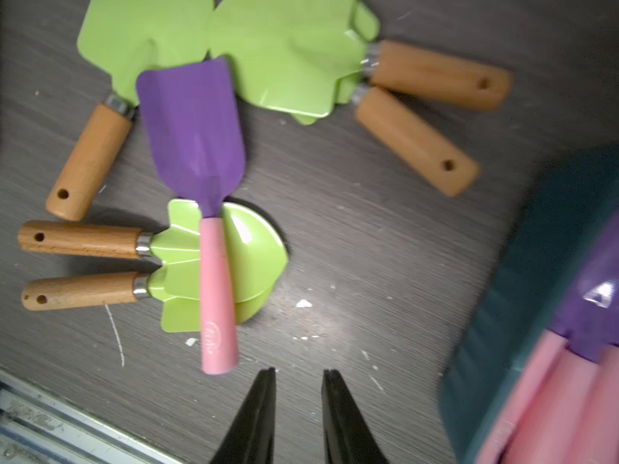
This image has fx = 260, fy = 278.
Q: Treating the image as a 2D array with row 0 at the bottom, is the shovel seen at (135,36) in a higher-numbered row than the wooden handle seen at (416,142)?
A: yes
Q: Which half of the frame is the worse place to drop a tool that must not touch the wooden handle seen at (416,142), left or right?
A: right
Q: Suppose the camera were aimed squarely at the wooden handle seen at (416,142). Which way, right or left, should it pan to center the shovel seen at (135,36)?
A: left
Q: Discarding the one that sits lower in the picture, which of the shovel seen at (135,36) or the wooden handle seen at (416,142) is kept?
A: the shovel
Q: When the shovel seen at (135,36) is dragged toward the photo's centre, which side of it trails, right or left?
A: left
